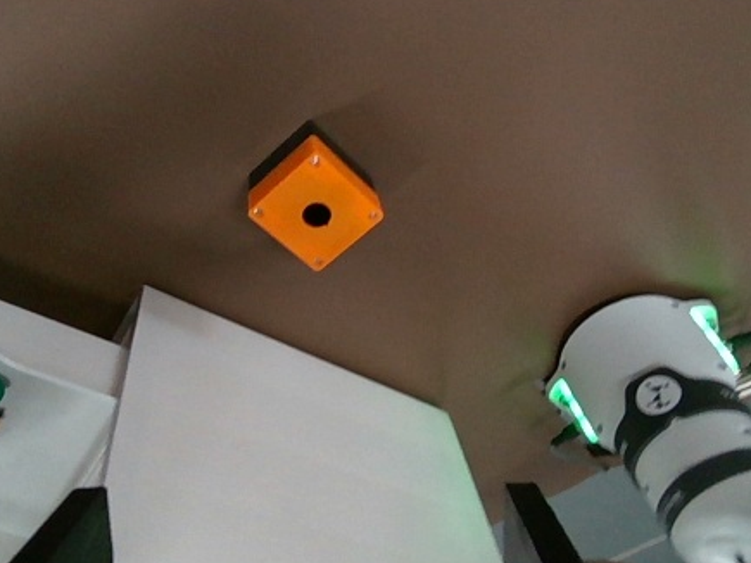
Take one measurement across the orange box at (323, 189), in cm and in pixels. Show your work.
True size ≈ 8.0 cm
Endpoints: (275, 238), (350, 163)
Size in pixels = √((350 − 275)² + (238 − 163)²) = 106 px
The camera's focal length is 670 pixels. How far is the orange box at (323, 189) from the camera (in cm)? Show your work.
Distance from the camera = focal length × true size / size in pixels = 670 × 8.0 / 106 = 50.6 cm
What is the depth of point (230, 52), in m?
0.491
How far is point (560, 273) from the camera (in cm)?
64.4
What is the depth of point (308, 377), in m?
0.627
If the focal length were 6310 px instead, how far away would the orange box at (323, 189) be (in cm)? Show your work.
Distance from the camera = focal length × true size / size in pixels = 6310 × 8.0 / 106 = 476.2 cm
